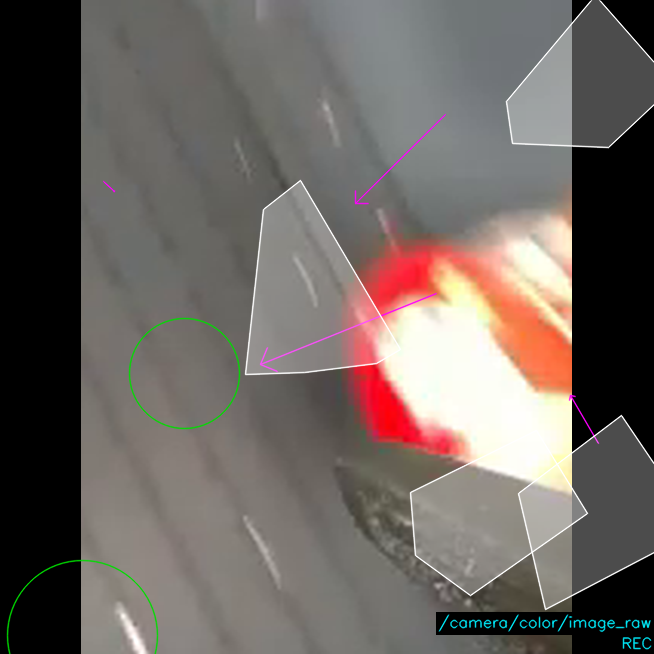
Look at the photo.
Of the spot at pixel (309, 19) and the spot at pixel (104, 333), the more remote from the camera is the spot at pixel (309, 19).
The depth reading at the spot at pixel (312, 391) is forty centimetres.
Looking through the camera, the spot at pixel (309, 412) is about forty centimetres away.
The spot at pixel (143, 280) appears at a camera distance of thirty-seven centimetres.
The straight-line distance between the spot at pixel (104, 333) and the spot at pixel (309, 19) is sixteen centimetres.
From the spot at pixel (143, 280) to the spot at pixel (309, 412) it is eight centimetres.
